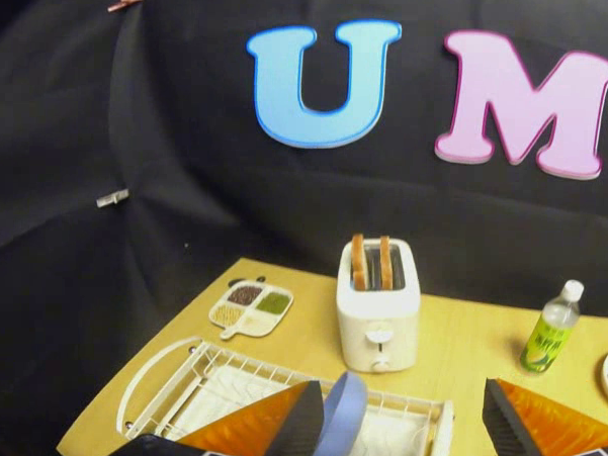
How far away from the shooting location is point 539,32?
39.9cm

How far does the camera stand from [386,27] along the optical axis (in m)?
0.518

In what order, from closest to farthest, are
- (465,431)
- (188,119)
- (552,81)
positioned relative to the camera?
(465,431), (552,81), (188,119)

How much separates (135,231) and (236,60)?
605 mm

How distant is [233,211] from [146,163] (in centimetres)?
33.1

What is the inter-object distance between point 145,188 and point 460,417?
97.9cm

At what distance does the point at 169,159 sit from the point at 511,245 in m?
0.902

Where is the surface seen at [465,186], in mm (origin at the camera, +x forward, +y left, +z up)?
(590, -311, 99)

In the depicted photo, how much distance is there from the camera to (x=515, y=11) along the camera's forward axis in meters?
0.401

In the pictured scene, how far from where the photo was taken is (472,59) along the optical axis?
48.0 centimetres

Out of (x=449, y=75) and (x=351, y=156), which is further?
(x=351, y=156)

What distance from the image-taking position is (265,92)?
673 mm

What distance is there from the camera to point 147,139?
0.845 metres

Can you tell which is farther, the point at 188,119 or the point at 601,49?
the point at 188,119

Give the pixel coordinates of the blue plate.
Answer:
(333, 440)

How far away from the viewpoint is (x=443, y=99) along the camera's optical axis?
0.538 metres

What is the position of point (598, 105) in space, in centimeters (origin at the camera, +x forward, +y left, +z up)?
(40.4, -52.5, 29.7)

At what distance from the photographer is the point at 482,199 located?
587 millimetres
